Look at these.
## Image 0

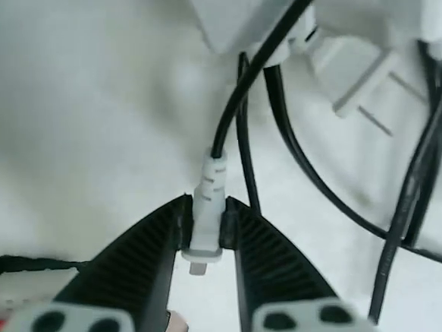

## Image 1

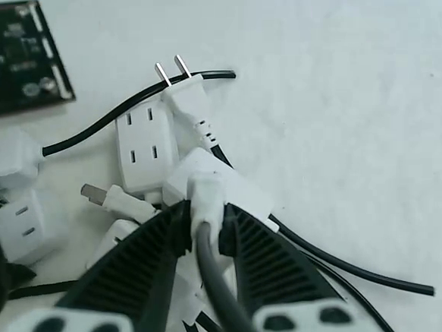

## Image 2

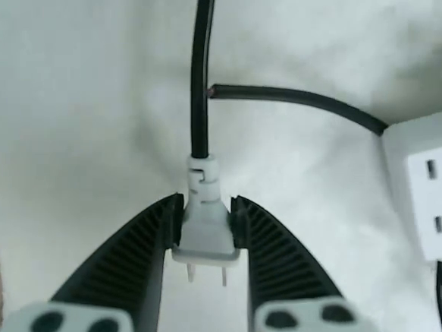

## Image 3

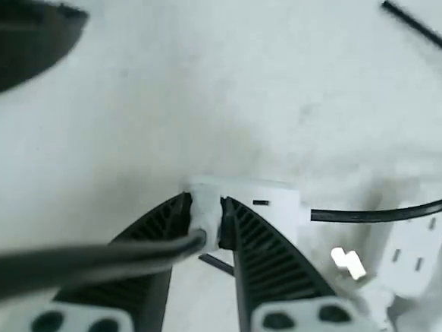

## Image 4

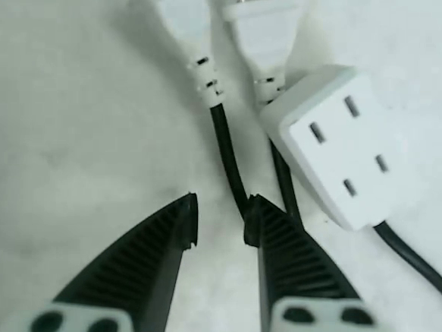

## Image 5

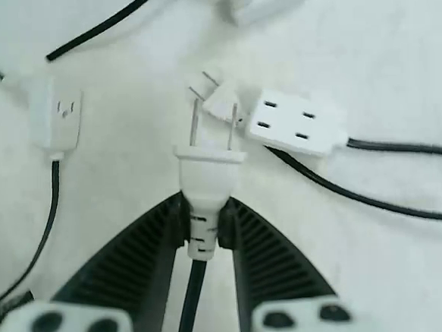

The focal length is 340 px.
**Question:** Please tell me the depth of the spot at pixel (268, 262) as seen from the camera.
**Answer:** 0.097m

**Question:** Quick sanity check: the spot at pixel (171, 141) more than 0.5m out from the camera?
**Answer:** No

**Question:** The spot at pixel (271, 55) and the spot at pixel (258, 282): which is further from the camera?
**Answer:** The spot at pixel (271, 55)

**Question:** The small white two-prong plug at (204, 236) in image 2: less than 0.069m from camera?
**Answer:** No

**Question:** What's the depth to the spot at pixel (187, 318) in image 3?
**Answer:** 0.178m

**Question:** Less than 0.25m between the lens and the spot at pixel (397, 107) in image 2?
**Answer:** Yes

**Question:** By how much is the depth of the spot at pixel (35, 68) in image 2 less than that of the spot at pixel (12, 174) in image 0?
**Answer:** 0.033m

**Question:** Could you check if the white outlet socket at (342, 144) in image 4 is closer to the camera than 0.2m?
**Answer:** Yes

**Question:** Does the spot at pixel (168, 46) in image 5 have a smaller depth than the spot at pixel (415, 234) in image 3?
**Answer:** No

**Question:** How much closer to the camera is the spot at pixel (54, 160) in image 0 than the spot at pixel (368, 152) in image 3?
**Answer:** 0.049m

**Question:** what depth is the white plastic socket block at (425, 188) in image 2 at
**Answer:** 0.108m

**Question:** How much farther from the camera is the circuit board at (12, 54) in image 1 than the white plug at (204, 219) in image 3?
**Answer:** 0.097m

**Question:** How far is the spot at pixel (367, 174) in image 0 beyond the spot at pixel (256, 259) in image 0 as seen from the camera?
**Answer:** 0.036m

